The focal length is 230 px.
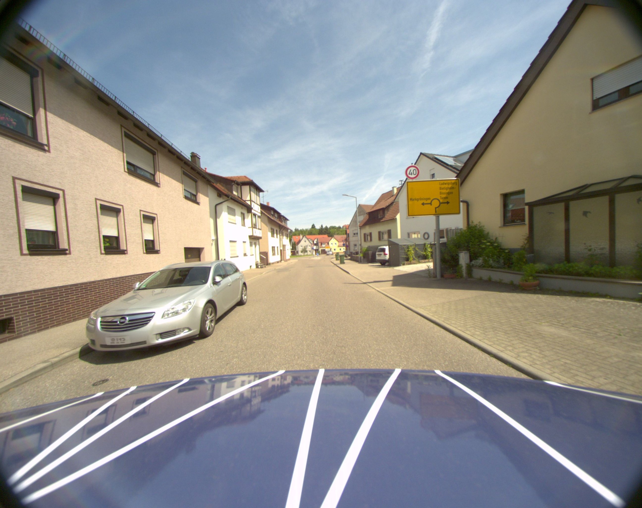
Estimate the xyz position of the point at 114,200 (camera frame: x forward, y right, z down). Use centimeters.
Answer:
(711, -654, -177)

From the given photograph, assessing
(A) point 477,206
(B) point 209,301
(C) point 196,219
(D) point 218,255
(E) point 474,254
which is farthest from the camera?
(D) point 218,255

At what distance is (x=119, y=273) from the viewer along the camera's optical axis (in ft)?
23.3

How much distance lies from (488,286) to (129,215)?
1255 centimetres

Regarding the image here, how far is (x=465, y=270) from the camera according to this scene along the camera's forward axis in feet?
29.5

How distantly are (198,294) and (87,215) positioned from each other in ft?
14.9

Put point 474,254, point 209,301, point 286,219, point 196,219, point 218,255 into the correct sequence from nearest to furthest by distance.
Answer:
point 209,301 < point 474,254 < point 196,219 < point 218,255 < point 286,219

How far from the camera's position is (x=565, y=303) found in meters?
5.32

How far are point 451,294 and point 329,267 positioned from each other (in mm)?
16573

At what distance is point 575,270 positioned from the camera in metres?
5.80

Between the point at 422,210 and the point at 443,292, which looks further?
the point at 422,210

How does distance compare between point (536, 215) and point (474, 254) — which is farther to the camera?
point (474, 254)

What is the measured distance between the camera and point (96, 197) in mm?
6455

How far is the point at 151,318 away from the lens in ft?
11.8

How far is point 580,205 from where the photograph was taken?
19.9 feet

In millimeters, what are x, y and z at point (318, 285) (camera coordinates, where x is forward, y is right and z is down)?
(11062, -166, 1424)

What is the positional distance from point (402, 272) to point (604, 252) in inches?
311

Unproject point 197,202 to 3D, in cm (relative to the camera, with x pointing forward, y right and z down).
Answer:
(1298, -721, -312)

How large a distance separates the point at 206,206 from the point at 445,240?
61.8 ft

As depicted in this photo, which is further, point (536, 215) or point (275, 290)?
point (275, 290)

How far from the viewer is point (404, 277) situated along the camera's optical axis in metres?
11.8

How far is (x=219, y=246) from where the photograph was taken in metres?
17.6

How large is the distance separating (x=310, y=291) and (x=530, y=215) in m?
7.98
